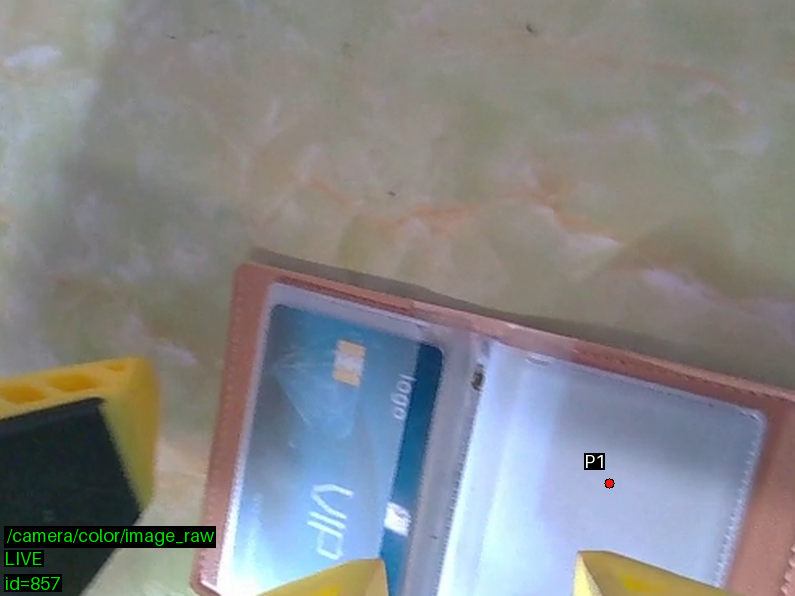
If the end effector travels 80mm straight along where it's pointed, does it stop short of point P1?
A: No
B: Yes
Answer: A
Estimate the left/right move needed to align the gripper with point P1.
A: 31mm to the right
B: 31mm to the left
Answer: A
